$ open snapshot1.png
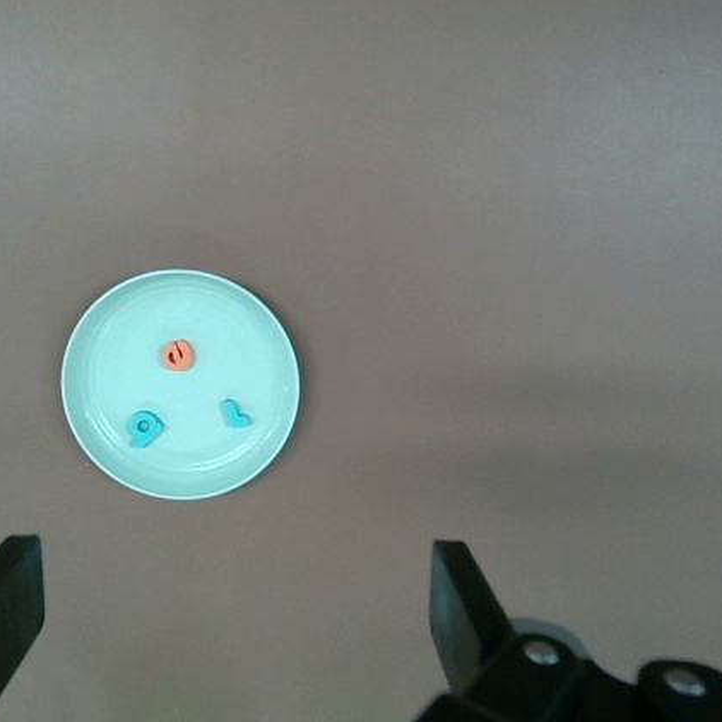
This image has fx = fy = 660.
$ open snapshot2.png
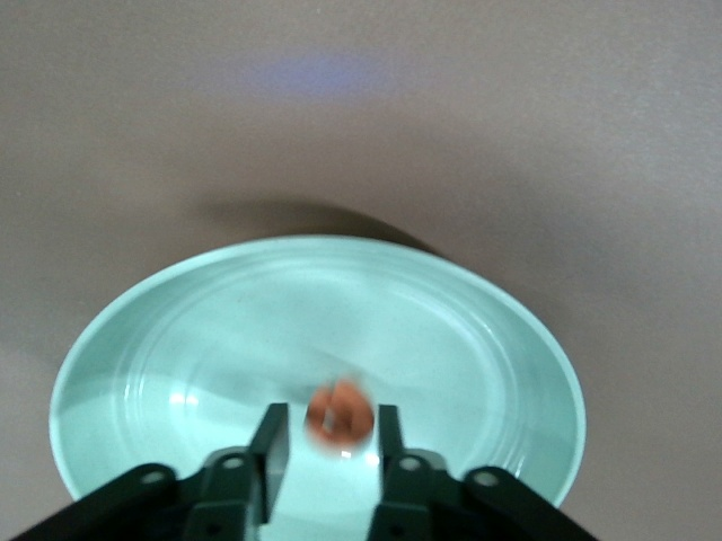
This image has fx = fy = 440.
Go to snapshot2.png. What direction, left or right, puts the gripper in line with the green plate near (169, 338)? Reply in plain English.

Hmm, left.

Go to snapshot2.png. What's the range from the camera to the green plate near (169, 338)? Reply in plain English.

The camera is 15.6 centimeters from the green plate near (169, 338).

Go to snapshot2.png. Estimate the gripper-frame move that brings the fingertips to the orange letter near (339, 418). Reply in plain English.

Head 0.2 centimeters right, 0.9 centimeters up and 0.8 centimeters back.

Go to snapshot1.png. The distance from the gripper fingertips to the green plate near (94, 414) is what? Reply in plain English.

The green plate near (94, 414) is 43.5 centimeters away.

